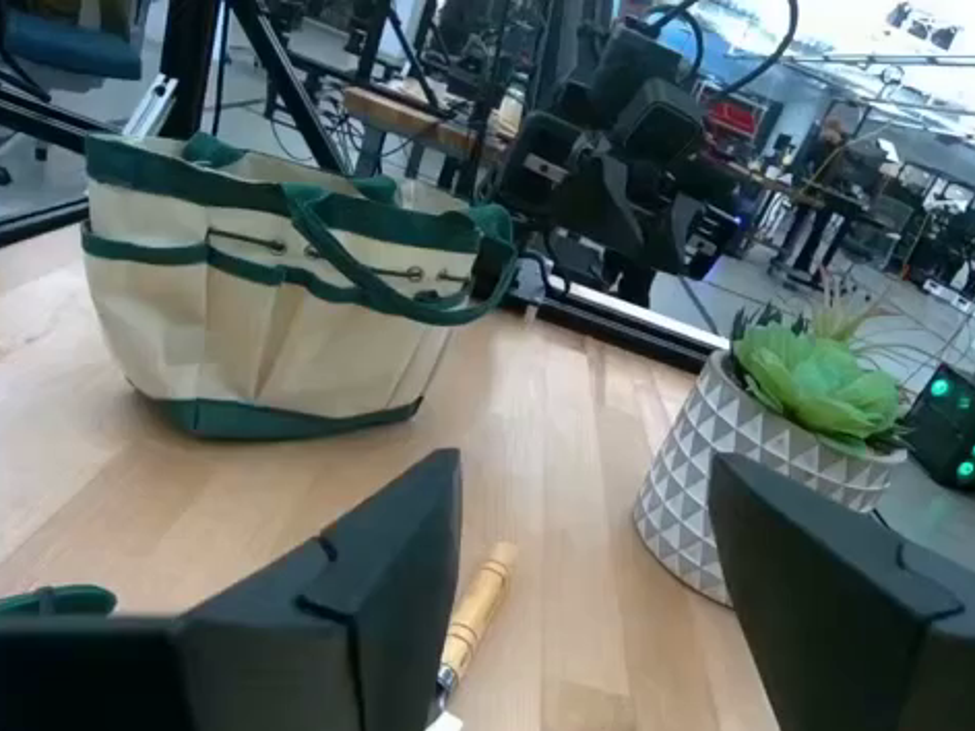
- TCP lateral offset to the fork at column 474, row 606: 39 millimeters to the left
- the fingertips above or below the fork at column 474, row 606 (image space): above
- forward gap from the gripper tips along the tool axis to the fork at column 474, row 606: 166 millimeters
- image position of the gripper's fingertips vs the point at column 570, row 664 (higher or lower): higher
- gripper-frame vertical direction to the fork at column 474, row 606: down
